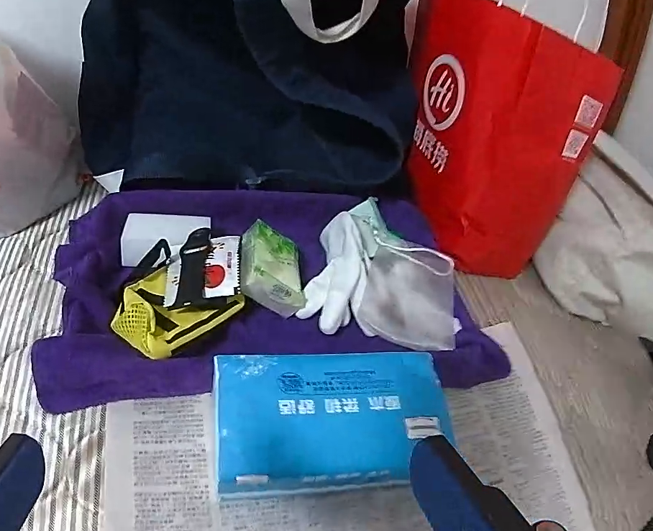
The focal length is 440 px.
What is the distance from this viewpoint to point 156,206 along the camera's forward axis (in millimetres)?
413

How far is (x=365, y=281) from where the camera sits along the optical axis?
0.381 meters

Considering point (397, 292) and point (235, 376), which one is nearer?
point (235, 376)

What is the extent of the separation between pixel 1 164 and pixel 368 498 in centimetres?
42.7

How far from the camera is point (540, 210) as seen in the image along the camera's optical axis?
0.425 m

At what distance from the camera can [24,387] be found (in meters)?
0.279

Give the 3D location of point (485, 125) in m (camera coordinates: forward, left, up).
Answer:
(0.388, -0.156, 0.133)

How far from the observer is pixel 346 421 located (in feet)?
0.844

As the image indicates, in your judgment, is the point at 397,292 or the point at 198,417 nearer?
the point at 198,417

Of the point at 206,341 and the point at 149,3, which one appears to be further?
the point at 149,3

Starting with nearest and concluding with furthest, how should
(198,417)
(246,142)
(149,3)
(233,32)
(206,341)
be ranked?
(198,417)
(206,341)
(149,3)
(233,32)
(246,142)

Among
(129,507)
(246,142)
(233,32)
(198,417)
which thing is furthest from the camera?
(246,142)

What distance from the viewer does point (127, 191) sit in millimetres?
412

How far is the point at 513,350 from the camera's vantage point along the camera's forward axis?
1.330 feet

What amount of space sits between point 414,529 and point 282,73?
0.405 meters

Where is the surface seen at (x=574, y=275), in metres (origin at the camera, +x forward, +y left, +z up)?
(0.461, -0.294, -0.003)

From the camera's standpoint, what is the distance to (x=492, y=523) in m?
0.073

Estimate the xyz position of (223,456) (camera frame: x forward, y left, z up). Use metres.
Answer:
(0.228, 0.055, -0.108)

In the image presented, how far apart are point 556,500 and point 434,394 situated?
6.50 inches

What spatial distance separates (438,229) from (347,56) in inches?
8.29

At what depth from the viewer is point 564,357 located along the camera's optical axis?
1.397 ft

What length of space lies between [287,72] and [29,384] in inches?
14.48

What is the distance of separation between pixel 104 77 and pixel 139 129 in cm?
7.3
